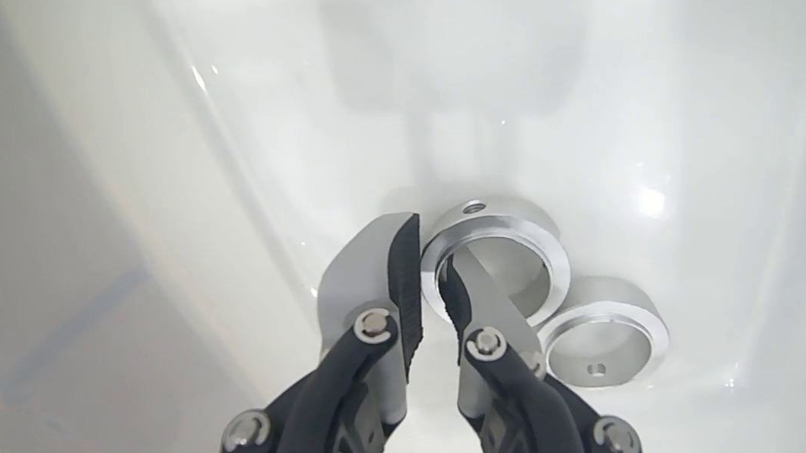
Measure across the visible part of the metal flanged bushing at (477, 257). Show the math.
Actual span ≈ 4.7 cm
Edge pixels: (422, 253), (570, 265)
Span in pixels = √((570 − 422)² + (265 − 253)²) = 148 px
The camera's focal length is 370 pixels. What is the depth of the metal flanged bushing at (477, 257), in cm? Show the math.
Depth = focal length × actual span ÷ span in pixels = 370 × 4.7 ÷ 148 = 11.8 cm
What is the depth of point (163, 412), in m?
0.144
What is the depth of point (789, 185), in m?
0.106
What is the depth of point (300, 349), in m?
0.169
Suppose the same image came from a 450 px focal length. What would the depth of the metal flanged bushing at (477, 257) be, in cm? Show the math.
Depth = focal length × actual span ÷ span in pixels = 450 × 4.7 ÷ 148 = 14.3 cm
